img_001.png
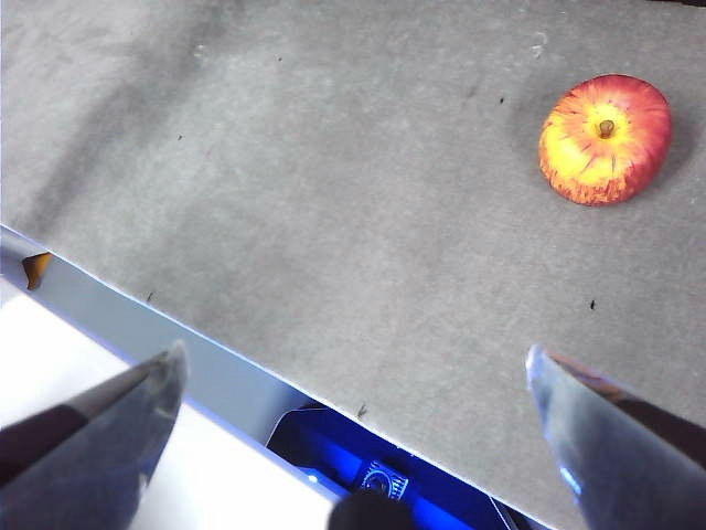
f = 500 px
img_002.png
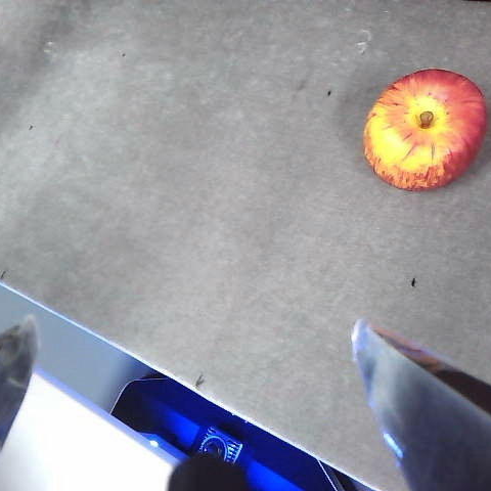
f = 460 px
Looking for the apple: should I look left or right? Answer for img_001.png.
Right
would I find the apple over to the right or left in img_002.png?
Right
